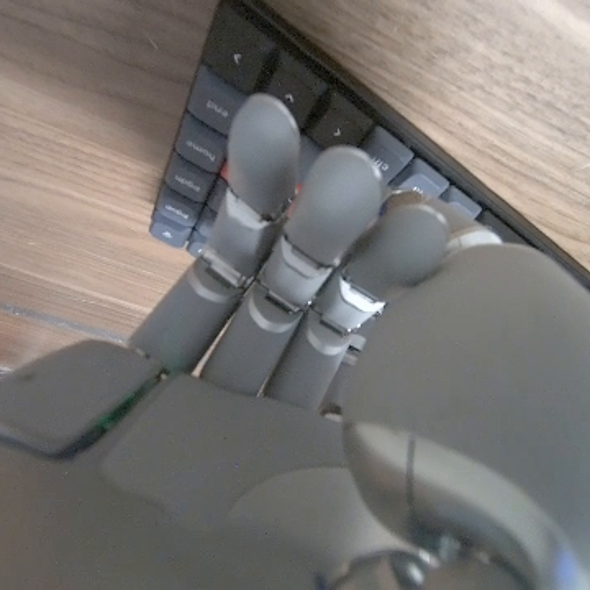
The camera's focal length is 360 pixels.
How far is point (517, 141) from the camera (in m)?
0.140
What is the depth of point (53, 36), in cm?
13.4
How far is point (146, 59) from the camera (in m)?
0.136
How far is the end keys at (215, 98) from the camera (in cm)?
12.0
